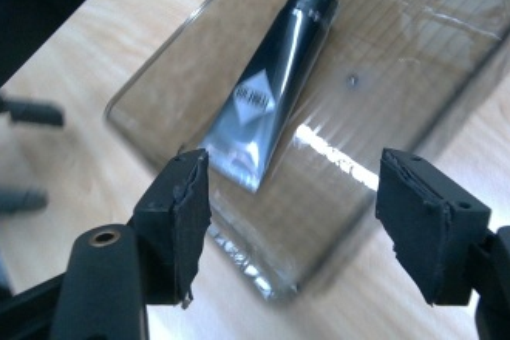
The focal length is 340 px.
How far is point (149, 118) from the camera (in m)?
0.225
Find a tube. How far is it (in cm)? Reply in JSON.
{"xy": [240, 142], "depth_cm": 23.8}
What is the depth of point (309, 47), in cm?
23.4
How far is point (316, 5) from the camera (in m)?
0.231
